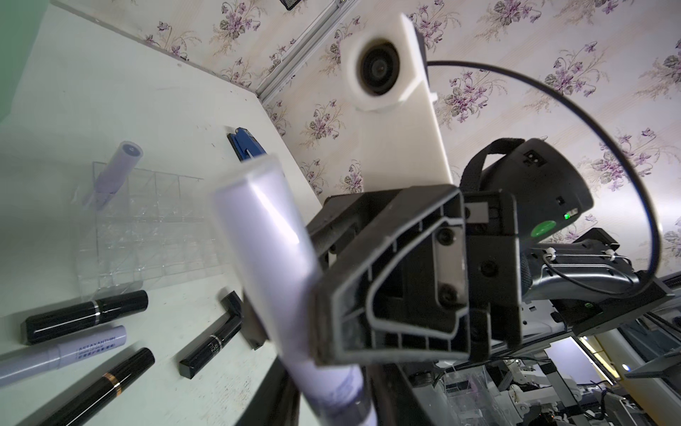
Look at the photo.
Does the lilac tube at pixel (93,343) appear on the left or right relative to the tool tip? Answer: Left, no doubt.
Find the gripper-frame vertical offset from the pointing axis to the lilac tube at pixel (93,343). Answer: Move 9.3 centimetres down.
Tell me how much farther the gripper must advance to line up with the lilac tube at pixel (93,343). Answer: 6.6 centimetres along the approach axis.
